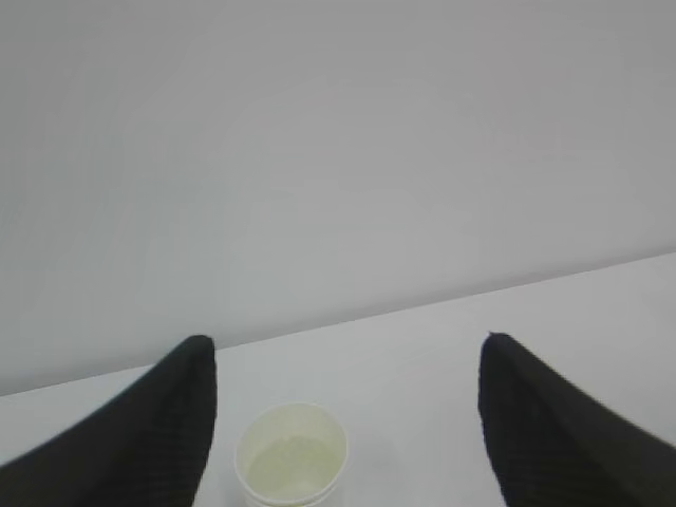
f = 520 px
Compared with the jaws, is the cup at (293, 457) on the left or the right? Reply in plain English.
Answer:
Confirmed: left.
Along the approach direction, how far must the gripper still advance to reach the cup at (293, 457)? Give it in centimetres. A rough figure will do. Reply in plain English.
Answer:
18 centimeters ahead.
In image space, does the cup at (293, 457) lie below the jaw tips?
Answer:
Yes.
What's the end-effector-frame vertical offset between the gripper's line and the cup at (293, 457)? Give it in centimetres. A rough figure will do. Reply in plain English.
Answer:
19 centimeters down in the wrist view.
